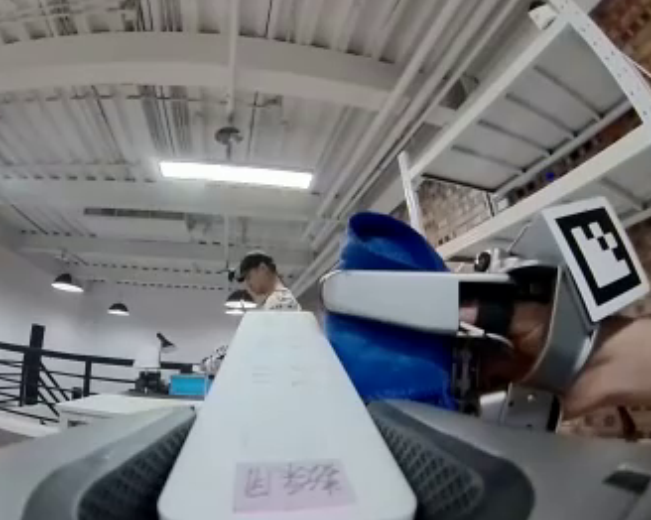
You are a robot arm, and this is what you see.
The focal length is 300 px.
| distance from camera to the surface at (32,278) | 3.3 m. |
| viewer distance to the surface at (288,58) | 1.6 m. |
| depth to the surface at (308,58) | 1.6 m. |
| the surface at (175,338) depth from viewpoint | 3.9 m. |
| the surface at (120,264) observed depth | 3.8 m. |
